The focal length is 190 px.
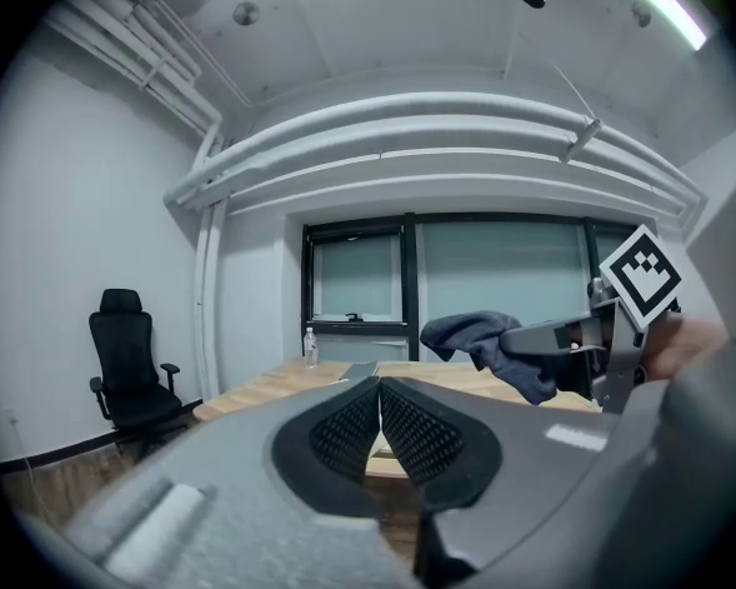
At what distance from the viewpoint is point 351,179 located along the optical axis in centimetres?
125.6

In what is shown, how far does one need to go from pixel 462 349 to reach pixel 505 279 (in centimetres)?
147.8

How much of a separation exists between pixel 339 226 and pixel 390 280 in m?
0.640

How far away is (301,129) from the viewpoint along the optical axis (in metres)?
0.768

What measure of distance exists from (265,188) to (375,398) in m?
1.748

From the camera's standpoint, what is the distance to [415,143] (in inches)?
33.95

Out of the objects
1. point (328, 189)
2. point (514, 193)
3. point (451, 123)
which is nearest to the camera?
point (451, 123)

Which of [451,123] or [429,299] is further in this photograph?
[429,299]

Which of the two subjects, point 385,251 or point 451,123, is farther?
point 385,251

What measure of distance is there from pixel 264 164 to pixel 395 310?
1432 mm

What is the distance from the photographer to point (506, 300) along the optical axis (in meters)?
1.283

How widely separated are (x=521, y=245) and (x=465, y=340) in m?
1.633

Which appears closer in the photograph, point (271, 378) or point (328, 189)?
point (271, 378)

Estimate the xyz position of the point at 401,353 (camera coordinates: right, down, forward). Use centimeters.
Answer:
(26.7, 47.3, 146.6)

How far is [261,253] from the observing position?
55.77 inches

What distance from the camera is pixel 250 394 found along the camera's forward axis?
26.71 inches

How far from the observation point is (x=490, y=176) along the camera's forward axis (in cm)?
99.8

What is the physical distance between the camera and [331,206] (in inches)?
50.53

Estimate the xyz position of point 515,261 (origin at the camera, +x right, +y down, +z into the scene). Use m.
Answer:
(1.197, -0.256, 1.272)

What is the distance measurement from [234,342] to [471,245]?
2.186 m

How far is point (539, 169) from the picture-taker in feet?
2.912

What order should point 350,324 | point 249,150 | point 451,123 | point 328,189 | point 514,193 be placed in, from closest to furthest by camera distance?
1. point 451,123
2. point 249,150
3. point 514,193
4. point 328,189
5. point 350,324

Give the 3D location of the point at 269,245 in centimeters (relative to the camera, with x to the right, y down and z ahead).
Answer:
(-79.3, -38.3, 139.9)
